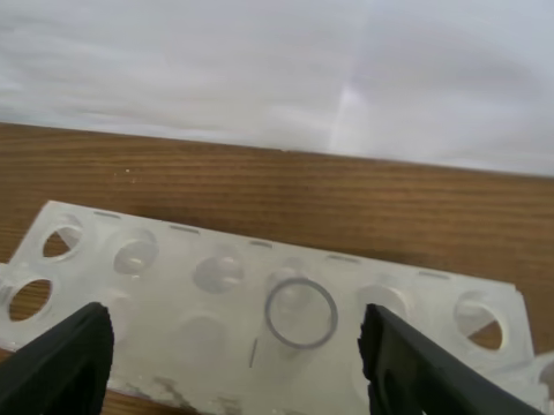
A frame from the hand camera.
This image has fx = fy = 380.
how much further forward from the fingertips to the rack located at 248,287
0.031 m
